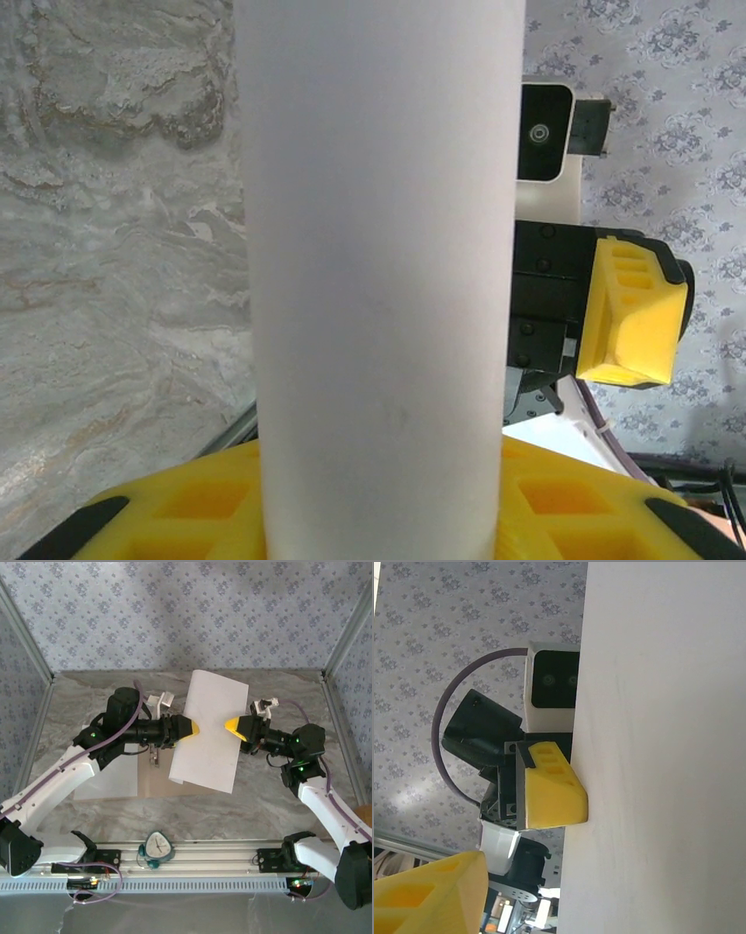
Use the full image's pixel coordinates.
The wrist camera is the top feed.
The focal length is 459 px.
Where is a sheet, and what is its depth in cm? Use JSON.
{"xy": [379, 269], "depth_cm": 4.4}
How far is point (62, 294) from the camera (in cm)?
34.4
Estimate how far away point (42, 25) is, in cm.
34.8
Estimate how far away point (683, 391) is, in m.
0.653
